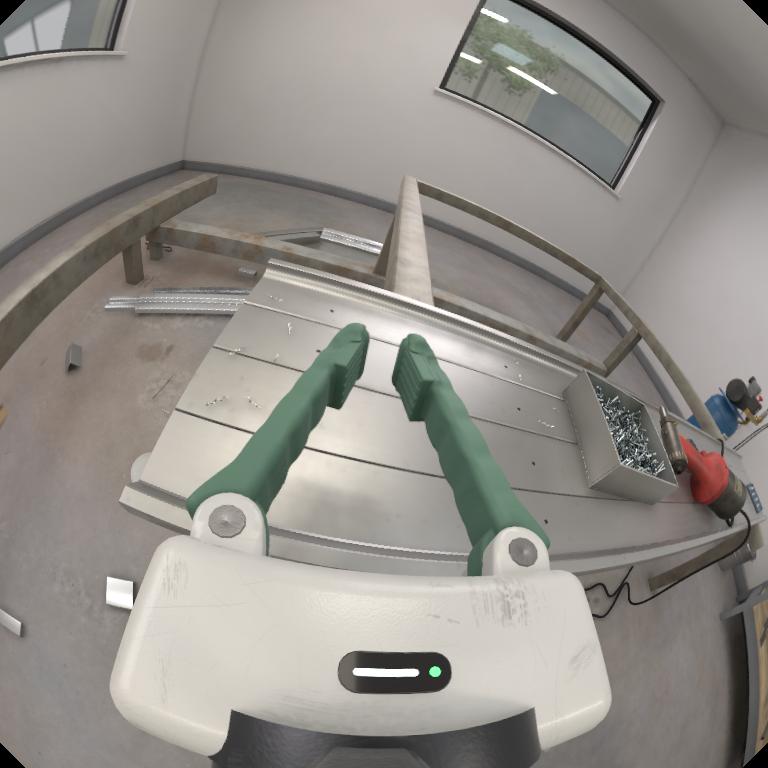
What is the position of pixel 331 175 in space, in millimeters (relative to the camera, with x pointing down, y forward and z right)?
(-1811, 2314, -456)

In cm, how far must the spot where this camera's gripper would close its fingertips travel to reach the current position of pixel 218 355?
15.2

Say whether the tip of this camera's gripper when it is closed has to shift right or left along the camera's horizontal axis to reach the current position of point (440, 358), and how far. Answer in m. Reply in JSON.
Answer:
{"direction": "right", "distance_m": 0.063}

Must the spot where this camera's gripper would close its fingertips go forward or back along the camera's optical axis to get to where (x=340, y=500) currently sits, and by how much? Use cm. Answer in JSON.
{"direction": "forward", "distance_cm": 2.0}

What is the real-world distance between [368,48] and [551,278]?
9.115 feet

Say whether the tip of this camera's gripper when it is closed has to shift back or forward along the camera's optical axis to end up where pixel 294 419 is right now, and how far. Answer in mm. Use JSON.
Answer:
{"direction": "back", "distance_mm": 73}

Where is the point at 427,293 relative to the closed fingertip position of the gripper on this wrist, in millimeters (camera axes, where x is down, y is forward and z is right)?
(-114, 266, 64)

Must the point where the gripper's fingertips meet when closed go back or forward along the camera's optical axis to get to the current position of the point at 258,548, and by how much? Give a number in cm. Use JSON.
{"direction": "back", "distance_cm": 11.6}

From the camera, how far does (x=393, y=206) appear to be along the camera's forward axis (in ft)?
8.198

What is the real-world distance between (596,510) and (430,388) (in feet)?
0.877

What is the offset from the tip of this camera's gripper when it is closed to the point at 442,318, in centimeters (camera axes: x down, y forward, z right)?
(-6.5, 20.7, 7.4)

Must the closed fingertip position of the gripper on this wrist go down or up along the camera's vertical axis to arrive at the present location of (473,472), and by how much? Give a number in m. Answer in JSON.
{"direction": "down", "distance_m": 0.046}

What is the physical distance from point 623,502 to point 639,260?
12.188 feet

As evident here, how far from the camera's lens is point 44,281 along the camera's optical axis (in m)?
0.465

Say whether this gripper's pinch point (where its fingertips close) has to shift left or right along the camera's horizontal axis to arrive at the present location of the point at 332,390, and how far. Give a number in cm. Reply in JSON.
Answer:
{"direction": "left", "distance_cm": 2.2}

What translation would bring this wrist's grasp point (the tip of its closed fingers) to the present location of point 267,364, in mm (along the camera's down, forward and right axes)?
(0, 77, -96)

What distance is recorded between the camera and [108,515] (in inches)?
18.89

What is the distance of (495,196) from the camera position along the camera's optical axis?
2.354 metres

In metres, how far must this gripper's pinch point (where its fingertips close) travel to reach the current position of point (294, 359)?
0.119

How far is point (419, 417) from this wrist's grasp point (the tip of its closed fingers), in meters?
0.045
